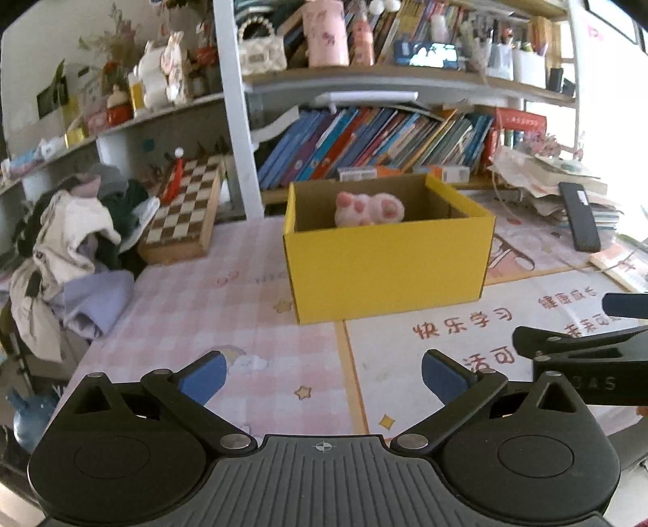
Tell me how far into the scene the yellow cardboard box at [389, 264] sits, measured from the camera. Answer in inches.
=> 12.6 inches
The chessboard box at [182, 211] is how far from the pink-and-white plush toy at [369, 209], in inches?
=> 14.7 inches
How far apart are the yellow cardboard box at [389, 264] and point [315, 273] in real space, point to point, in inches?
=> 3.2 inches
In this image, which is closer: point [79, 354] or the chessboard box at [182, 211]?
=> point [79, 354]
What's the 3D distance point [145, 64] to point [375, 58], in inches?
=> 20.4 inches
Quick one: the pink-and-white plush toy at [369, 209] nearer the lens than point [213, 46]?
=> yes
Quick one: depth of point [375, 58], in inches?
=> 22.7 inches
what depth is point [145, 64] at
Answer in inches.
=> 16.2 inches
